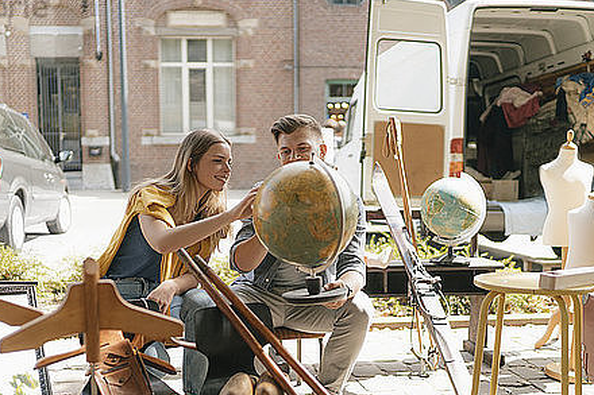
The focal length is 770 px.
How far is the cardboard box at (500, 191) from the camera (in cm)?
777.7
